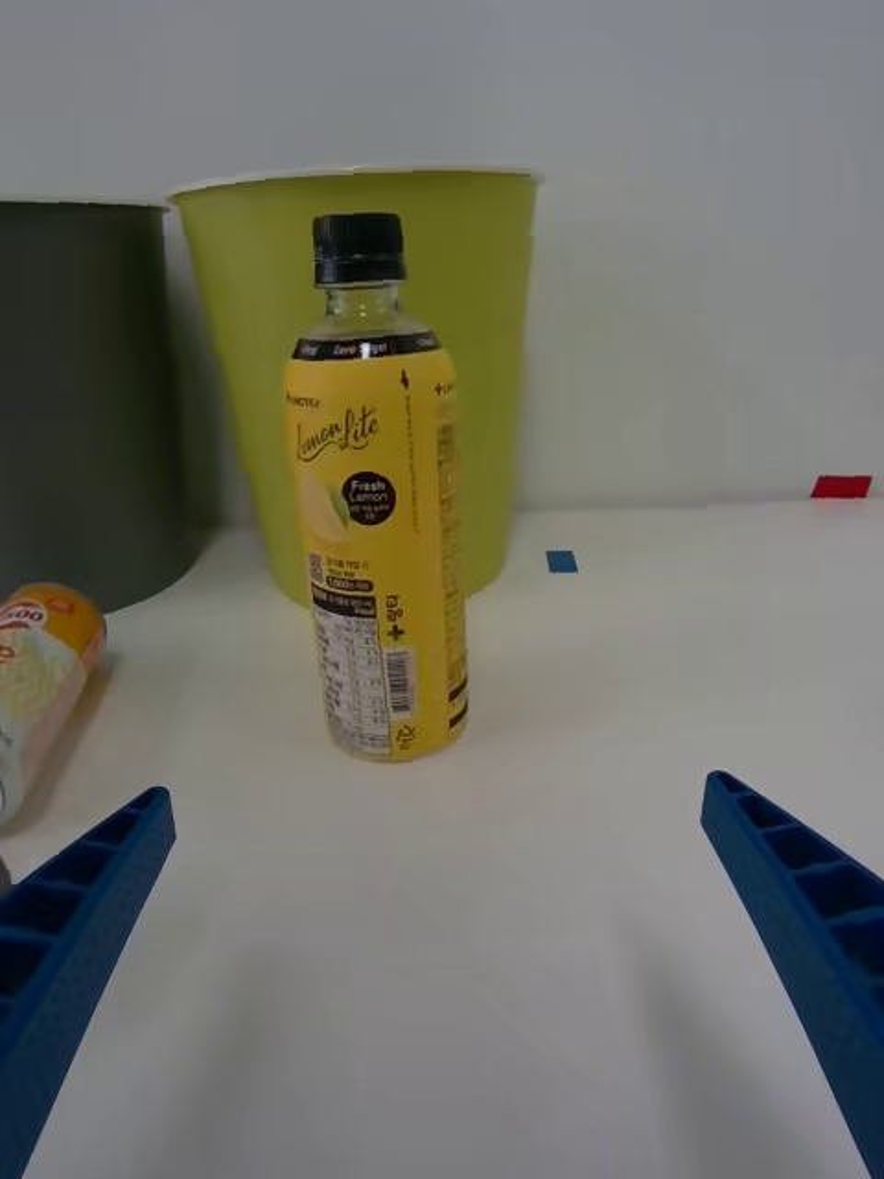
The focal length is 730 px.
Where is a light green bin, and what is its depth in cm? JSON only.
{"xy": [472, 332], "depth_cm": 36.8}
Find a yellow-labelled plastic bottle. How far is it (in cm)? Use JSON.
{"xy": [376, 494], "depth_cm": 24.9}
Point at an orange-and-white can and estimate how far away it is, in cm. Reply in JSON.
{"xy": [37, 675], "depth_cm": 30.3}
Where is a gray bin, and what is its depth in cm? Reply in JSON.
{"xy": [83, 396], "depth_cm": 39.3}
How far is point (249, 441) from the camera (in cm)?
41.2
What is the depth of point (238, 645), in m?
0.404
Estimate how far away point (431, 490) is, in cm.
25.6
